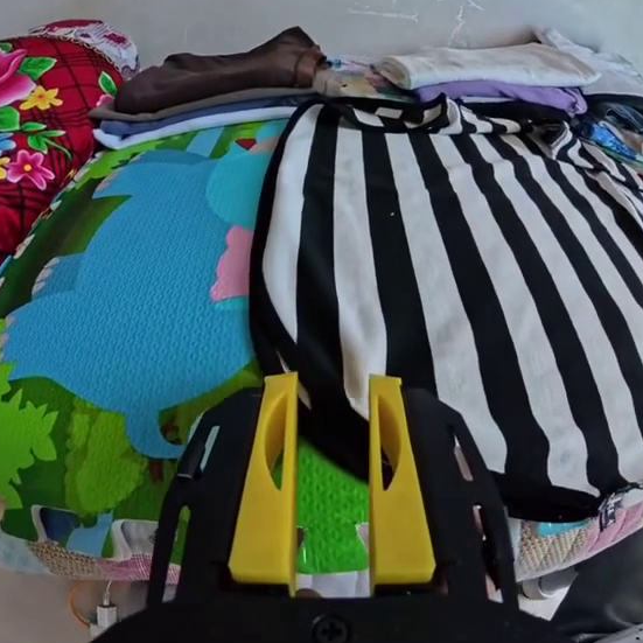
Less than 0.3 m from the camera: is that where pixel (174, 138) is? no
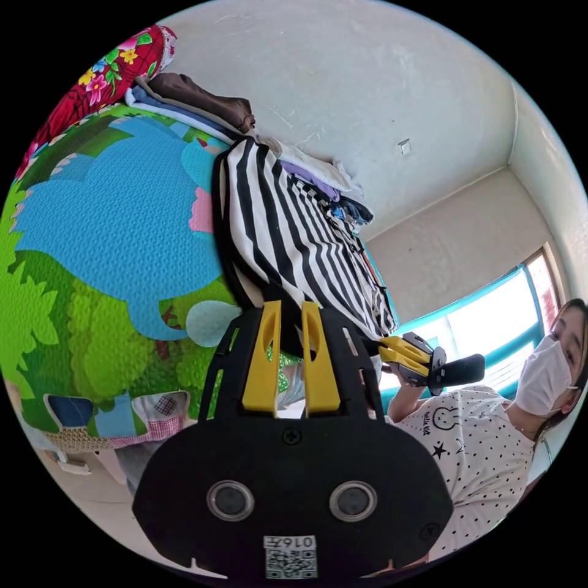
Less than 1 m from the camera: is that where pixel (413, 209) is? no
